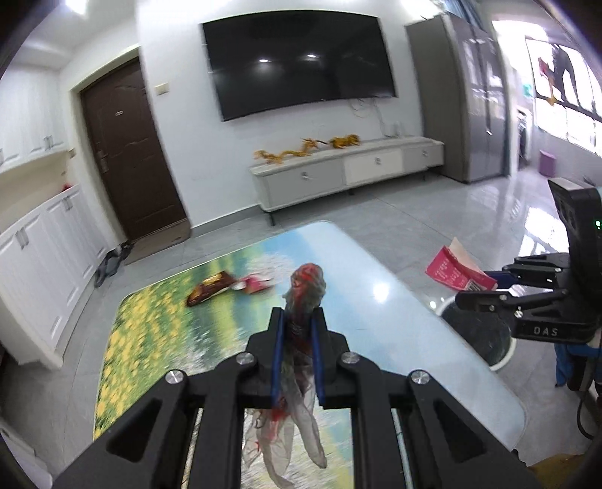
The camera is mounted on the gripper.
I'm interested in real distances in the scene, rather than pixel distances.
I'm wondering how far point (x=167, y=212) is from point (x=207, y=365). Answer in a sentence.
The distance is about 234.0 centimetres.
In this picture, how far from the camera is point (x=326, y=263)? Tell me briefly.
43.4 centimetres.
What depth does the camera see point (x=469, y=143) at? Answer in a sentence.
I'd estimate 149.1 centimetres.
Report the depth value at point (x=207, y=365). Tell me briefly.
Roughly 29.0 centimetres.
What's the camera's distance to point (x=318, y=232)? Answer in a sentence.
Point (x=318, y=232) sits about 52.9 centimetres away.
How far does the camera sit from point (x=380, y=298)? Answer in a sentence.
I'd estimate 33.5 centimetres.
Find the distance between point (x=470, y=213) and the camera. Answer in a sentence.
It's 133.1 centimetres away.
